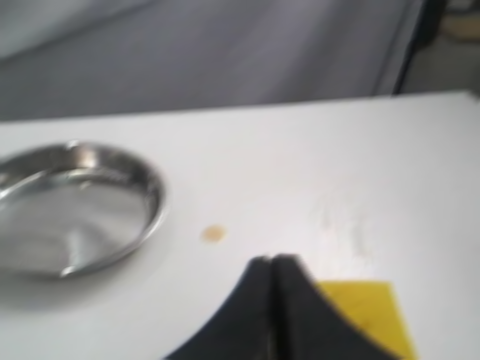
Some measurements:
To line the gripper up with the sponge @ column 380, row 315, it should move 0.10 meters right and 0.18 meters down.
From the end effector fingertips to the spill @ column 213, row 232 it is 0.43 meters.
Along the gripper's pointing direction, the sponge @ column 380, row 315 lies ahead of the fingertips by 0.24 meters.
